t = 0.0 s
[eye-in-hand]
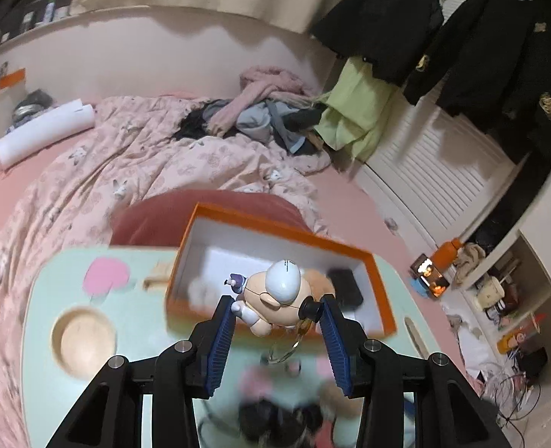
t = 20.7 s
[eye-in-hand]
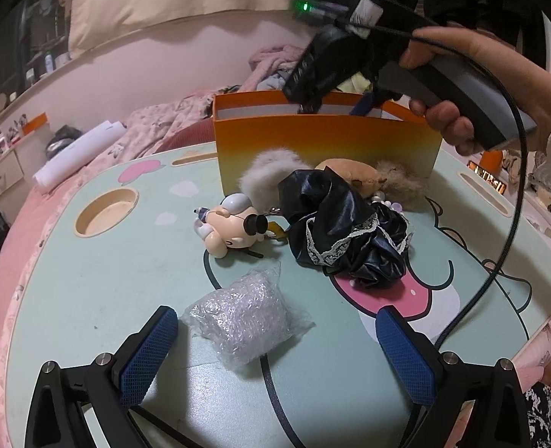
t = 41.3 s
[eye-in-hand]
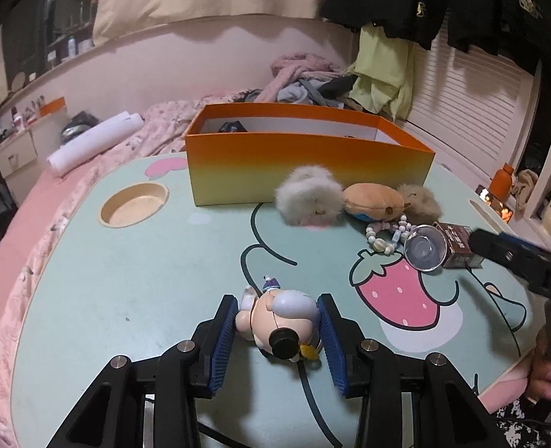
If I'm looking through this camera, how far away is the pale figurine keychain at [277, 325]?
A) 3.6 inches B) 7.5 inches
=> A
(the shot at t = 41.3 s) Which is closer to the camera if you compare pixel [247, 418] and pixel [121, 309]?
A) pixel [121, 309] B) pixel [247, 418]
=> B
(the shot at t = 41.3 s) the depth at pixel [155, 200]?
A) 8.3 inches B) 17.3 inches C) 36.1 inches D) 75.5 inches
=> A
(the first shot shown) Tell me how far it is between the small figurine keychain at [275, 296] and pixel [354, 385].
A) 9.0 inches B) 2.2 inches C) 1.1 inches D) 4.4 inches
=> B
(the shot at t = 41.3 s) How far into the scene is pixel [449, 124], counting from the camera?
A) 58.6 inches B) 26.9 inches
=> B
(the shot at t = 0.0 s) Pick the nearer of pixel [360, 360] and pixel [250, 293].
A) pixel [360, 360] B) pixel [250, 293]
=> A
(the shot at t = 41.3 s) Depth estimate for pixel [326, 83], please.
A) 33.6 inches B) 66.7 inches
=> A
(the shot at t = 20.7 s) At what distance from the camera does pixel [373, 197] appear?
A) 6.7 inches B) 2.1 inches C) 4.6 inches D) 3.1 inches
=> A
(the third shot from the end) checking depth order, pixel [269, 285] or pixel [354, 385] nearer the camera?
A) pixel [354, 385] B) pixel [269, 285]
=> A
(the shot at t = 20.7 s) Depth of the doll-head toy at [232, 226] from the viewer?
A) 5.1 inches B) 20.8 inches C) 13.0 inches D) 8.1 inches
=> A
